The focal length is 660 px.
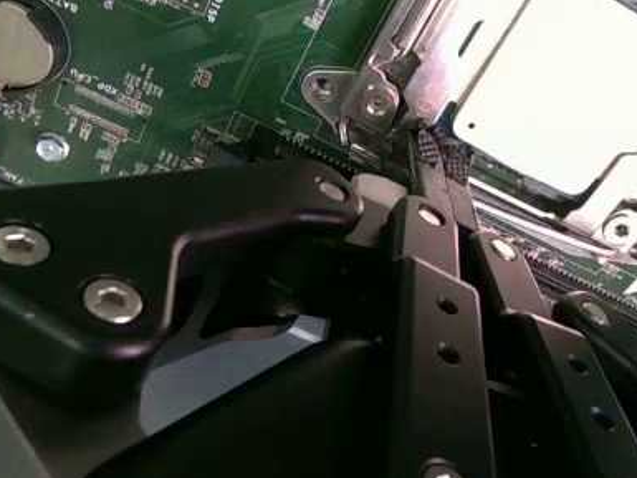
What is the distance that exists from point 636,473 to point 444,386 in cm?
2.5

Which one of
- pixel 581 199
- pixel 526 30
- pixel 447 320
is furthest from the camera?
pixel 581 199

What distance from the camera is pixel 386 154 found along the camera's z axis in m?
0.155

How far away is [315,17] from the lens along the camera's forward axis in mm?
143

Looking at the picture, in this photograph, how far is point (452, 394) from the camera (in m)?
0.077

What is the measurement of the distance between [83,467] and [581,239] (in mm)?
135

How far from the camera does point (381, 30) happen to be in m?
0.138

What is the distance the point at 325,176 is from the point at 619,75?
0.231 feet

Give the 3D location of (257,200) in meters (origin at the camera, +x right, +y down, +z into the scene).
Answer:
(-0.009, -0.006, 0.103)

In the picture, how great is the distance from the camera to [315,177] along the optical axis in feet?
0.380

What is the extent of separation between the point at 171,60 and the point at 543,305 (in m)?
0.098

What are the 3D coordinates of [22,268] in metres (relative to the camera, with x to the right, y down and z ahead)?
(-0.032, 0.003, 0.074)

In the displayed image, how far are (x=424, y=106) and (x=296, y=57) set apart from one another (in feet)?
0.102

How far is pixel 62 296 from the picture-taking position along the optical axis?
0.073 m

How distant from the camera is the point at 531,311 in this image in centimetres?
10.7

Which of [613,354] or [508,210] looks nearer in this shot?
[613,354]

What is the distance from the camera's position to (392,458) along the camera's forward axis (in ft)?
0.218

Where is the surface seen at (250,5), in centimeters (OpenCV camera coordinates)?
(-1.5, -5.1, 14.3)

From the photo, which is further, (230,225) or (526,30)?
(526,30)

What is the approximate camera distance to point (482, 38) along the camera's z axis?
13.4cm

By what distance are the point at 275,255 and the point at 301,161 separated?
2.0cm

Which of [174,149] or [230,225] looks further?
[174,149]

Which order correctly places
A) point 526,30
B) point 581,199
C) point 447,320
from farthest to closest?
point 581,199 → point 526,30 → point 447,320
